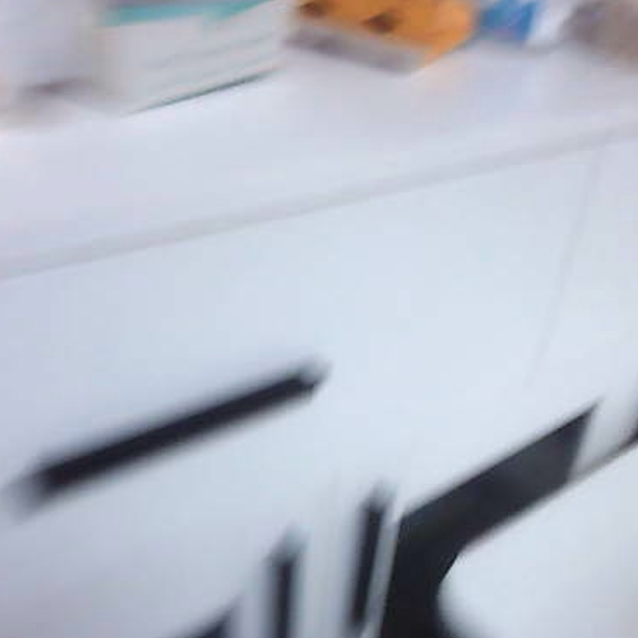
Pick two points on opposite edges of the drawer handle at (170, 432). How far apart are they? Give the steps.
Real size ~ 15.5 cm
Edges: (32, 487), (324, 371)
Size in the image = sqrt((324 - 32)**2 + (487 - 371)**2) = 314 px
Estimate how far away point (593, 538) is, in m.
0.625
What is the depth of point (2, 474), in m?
0.319
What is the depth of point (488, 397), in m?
0.563
